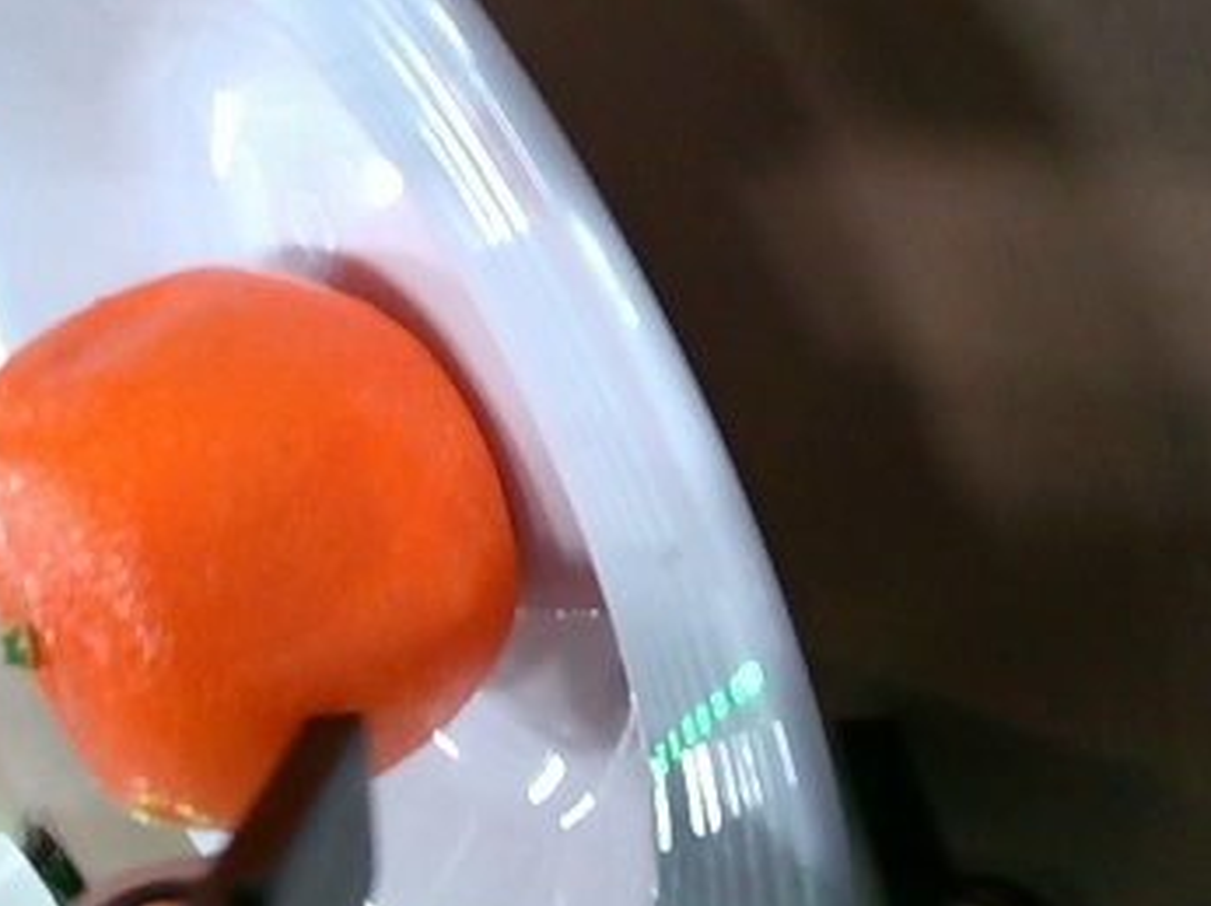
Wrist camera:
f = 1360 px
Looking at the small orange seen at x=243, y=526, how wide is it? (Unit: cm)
5.8 centimetres.

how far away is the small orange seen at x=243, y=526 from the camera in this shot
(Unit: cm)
14.4 centimetres.

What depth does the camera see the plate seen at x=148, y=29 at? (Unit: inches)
7.2 inches.

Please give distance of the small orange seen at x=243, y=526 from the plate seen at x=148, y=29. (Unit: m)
0.076 metres.

